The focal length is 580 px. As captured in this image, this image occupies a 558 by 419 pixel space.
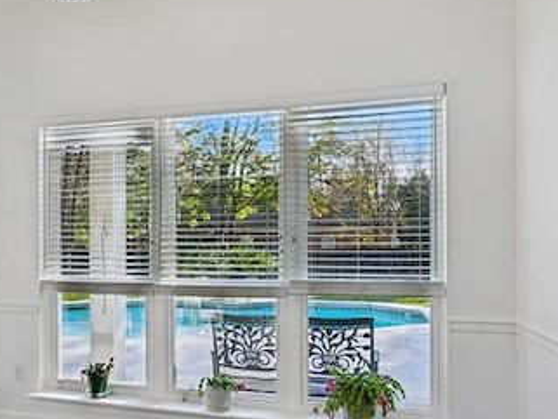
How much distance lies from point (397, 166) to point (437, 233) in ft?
1.39

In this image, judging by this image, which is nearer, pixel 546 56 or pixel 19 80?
pixel 546 56

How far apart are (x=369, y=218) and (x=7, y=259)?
2.37m

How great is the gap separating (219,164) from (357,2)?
1.18 metres

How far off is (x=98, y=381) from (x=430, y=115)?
2520 mm

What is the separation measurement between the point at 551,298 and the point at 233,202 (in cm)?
169

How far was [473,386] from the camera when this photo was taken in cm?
327

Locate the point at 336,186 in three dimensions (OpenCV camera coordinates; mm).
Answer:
(306, -125, 3457)

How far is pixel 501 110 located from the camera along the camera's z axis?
3289mm

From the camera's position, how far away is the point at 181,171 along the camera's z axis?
3637 millimetres

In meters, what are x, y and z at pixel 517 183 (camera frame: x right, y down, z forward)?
(1.17, -0.12, 3.24)

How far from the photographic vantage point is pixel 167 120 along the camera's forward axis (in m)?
3.64

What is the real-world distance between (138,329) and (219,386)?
26.4 inches

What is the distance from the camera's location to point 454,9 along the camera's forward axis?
3.35m

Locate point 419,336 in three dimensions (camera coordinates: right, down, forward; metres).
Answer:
(0.75, 0.71, 3.41)

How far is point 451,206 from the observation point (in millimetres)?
3323

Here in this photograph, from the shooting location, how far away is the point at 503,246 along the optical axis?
10.7 ft

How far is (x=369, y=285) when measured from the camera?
339 cm

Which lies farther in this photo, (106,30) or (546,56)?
(106,30)

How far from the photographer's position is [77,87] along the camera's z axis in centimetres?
372
